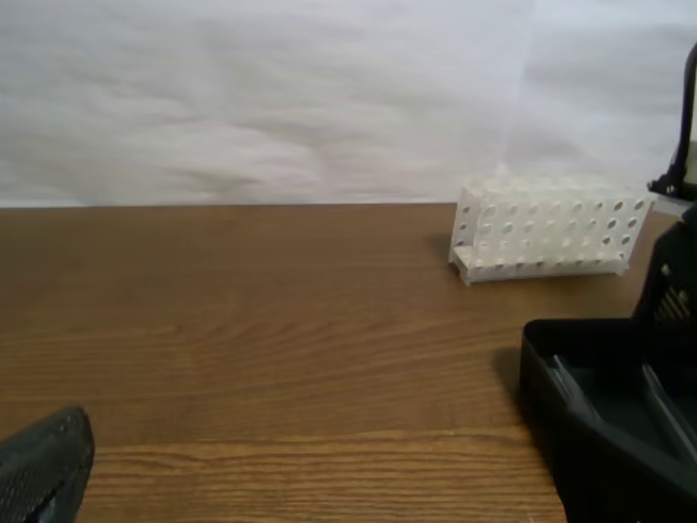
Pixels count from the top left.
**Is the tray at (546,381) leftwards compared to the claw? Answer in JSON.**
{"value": false}

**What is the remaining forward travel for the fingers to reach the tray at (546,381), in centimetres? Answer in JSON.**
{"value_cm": 16.9}

